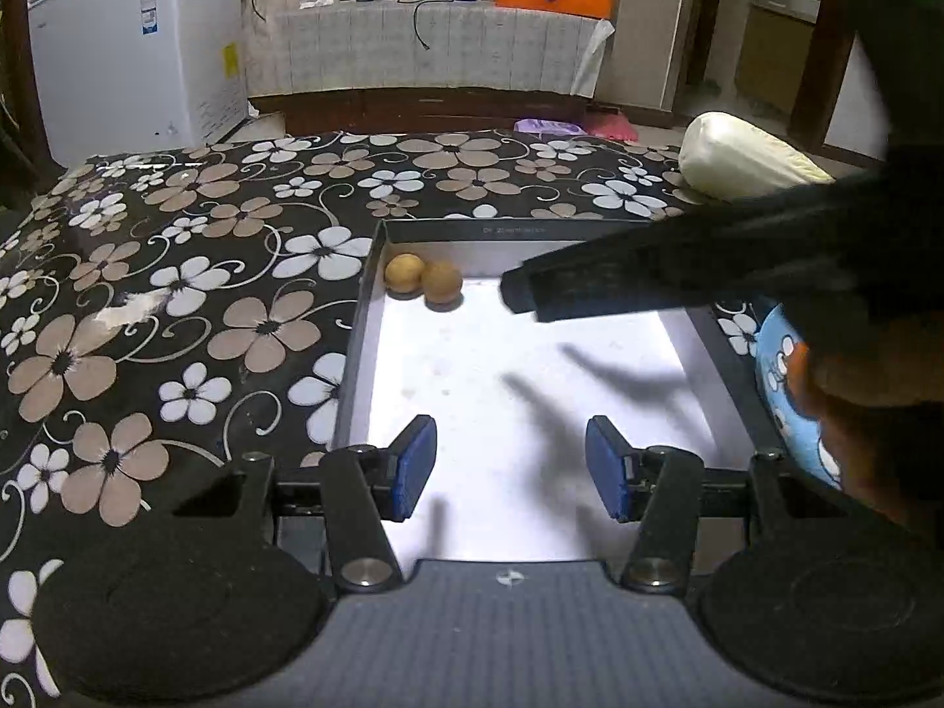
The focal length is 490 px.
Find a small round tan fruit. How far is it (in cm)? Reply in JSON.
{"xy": [402, 276], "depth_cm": 27.8}
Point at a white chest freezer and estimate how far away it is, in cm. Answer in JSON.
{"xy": [145, 43], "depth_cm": 110.2}
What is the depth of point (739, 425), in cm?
20.3
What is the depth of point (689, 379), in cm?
25.1
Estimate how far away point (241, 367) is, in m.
0.236
